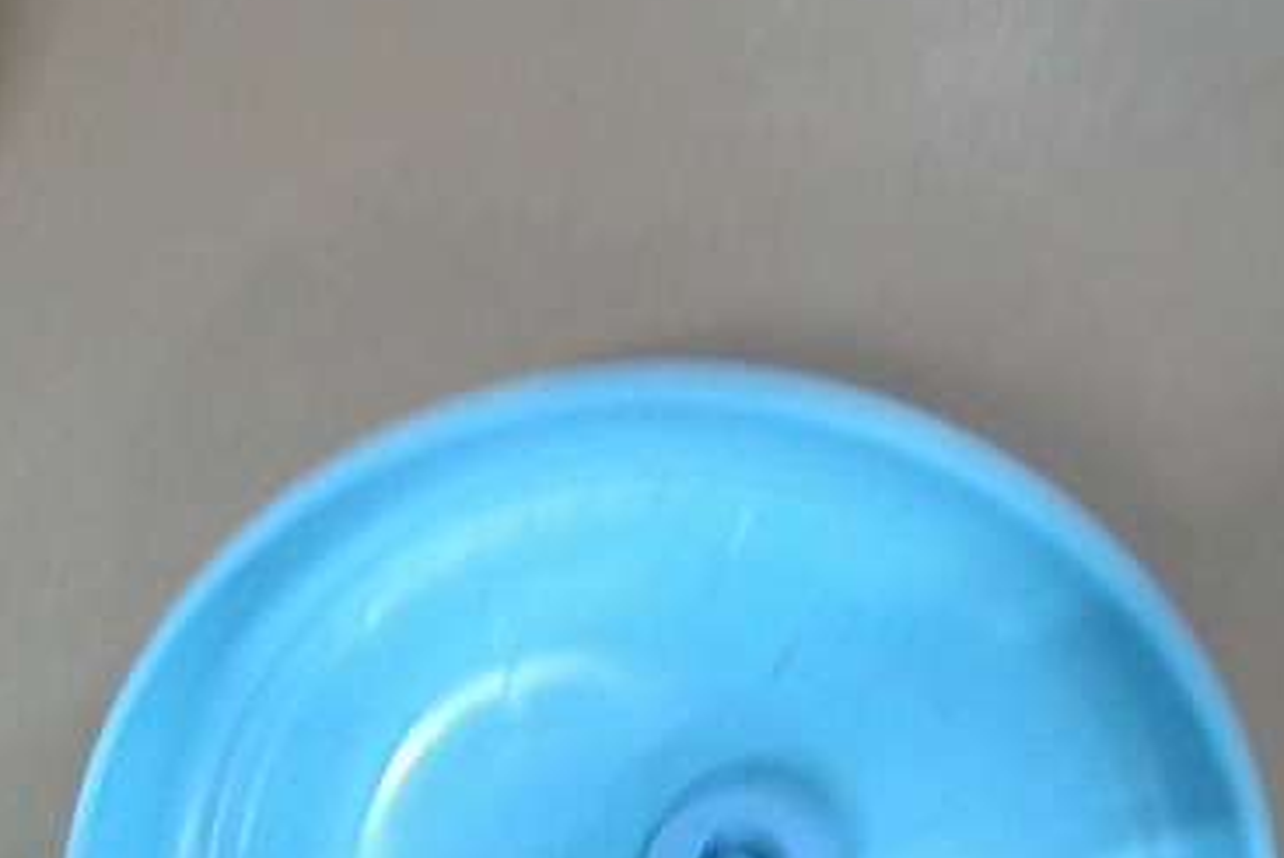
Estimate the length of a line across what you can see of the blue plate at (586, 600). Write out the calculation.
Real size ≈ 18.9 cm
Edges: (76, 828), (1261, 801)
Size in the image = √((1261 − 76)² + (828 − 801)²) = 1185 px
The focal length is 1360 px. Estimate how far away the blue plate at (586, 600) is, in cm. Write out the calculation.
Depth = focal length × real size ÷ size in the image = 1360 × 18.9 ÷ 1185 = 21.7 cm
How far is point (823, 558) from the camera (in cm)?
22.5
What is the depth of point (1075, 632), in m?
0.222
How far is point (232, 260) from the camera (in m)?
0.224
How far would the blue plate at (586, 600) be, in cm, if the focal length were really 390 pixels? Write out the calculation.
Depth = focal length × real size ÷ size in the image = 390 × 18.9 ÷ 1185 = 6.2 cm
